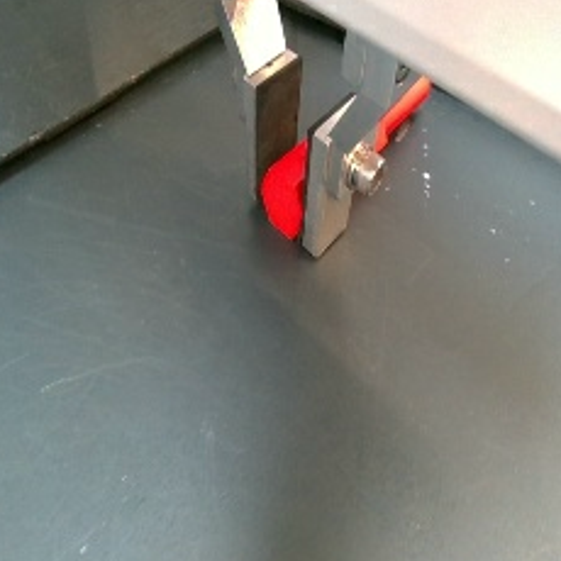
Q: Verify: the spot at (103, 240) has smaller depth from the camera than the spot at (264, 389).
A: no
Q: What is the Euclidean distance between the spot at (264, 389) and the spot at (13, 152)? Reply in plain English.
A: Just about 5.3 in.
Q: The spot at (267, 337) is how far from the camera? Reply in plain English.
A: Estimated at 4.9 in.
Q: How far away does the spot at (13, 152) sit from the point where this was shot? Reply in plain English.
A: It's about 6.2 in away.
Q: Along the viewing direction, how far away is the spot at (320, 220)? Reply in plain English.
A: About 5.3 in from the camera.
Q: I'd like to know the distance between the spot at (150, 286) and the spot at (103, 240). Reply in plain English.
A: Just about 1.1 in.
Q: Distance of the spot at (232, 220) from the lens? Reply in plain English.
A: Roughly 6.0 in from the viewpoint.
